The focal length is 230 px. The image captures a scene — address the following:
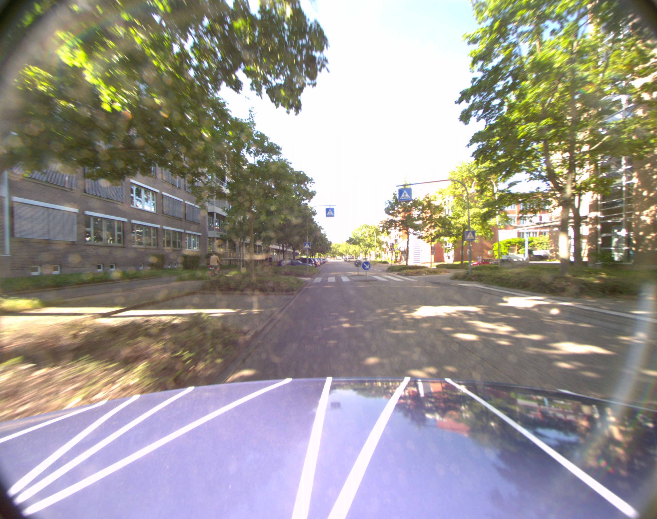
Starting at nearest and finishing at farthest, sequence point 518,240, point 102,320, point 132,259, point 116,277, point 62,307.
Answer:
1. point 102,320
2. point 62,307
3. point 116,277
4. point 132,259
5. point 518,240

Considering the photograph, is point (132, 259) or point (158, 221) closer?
point (132, 259)

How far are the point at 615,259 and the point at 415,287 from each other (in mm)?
14154

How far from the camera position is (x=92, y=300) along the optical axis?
831 cm

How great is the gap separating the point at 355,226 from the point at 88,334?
57.0 meters

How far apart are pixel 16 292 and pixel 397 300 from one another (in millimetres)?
14277

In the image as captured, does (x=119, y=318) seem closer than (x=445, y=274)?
Yes

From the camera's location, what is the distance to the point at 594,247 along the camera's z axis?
51.7 ft

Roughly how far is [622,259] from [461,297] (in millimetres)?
14164

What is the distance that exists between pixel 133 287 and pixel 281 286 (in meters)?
7.52

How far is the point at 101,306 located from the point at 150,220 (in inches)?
748

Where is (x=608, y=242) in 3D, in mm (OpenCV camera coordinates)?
(18991, -1362, 15722)

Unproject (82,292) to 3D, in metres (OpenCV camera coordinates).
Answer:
(-10.52, 1.29, 9.83)

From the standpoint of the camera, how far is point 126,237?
19.7 metres

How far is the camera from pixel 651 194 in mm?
12907

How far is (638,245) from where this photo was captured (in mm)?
13486

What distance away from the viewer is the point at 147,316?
6626 millimetres

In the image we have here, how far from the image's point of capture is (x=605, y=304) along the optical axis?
21.7 feet

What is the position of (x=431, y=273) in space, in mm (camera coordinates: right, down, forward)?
(8447, 950, 19124)

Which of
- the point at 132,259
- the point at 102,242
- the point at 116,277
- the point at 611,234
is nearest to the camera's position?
the point at 116,277

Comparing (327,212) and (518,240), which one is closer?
(327,212)

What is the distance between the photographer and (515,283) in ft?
32.5

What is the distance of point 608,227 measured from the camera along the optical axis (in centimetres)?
1567
